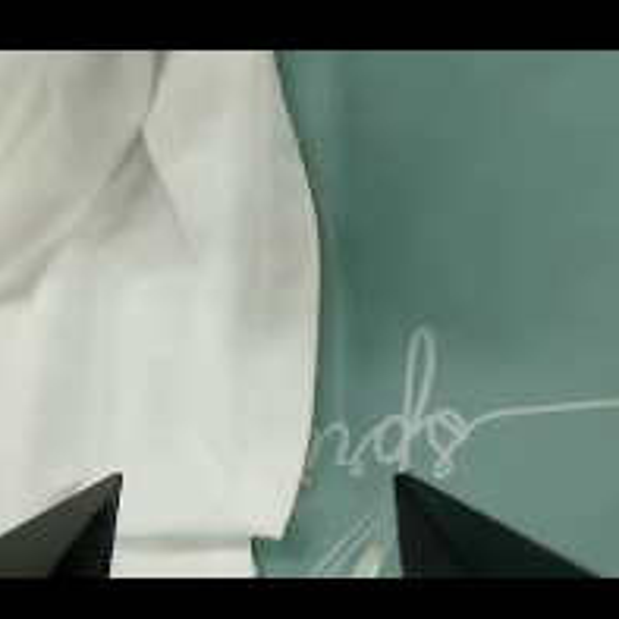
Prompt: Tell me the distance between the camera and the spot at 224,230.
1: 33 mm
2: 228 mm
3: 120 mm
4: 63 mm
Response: 2

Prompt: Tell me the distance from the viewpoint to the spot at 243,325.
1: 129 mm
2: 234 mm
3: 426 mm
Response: 2

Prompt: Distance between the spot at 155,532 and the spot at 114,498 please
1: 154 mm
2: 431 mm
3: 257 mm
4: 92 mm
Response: 4

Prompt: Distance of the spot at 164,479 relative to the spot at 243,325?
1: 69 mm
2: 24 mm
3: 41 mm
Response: 1

